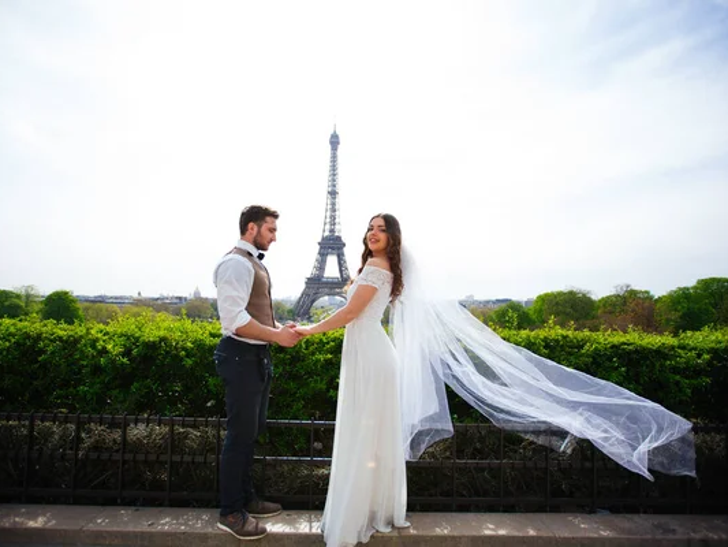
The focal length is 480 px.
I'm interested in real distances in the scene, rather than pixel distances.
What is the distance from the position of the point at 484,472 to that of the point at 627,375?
5.28ft

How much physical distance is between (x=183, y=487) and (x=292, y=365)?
1.15 m

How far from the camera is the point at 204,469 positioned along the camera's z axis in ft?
10.8

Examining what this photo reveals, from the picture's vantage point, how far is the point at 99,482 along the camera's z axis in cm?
333

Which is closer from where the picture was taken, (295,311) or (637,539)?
(637,539)

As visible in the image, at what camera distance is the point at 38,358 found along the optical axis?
3.90 m

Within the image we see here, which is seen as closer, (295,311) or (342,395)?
(342,395)

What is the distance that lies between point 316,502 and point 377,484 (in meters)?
0.60

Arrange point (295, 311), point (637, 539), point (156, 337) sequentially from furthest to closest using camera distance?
point (295, 311) → point (156, 337) → point (637, 539)

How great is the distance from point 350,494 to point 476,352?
132 centimetres

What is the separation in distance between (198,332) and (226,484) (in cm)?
152

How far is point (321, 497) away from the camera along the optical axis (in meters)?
3.21

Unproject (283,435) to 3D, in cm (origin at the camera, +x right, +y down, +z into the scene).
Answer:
(-64, 128, 379)

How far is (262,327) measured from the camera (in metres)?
2.86

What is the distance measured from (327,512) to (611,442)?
1.81 metres

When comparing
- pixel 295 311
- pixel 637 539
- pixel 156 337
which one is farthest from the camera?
pixel 295 311

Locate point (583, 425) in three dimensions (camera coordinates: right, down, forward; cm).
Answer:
(140, 97, 311)

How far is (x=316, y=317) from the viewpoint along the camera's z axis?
16.6 ft

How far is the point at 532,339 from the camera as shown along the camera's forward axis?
4228mm

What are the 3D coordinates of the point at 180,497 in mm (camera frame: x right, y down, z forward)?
(-1222, 1492, 3179)

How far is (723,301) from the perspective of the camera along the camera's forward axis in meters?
25.1

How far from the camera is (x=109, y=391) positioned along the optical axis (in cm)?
382

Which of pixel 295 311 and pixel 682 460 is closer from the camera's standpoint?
pixel 682 460
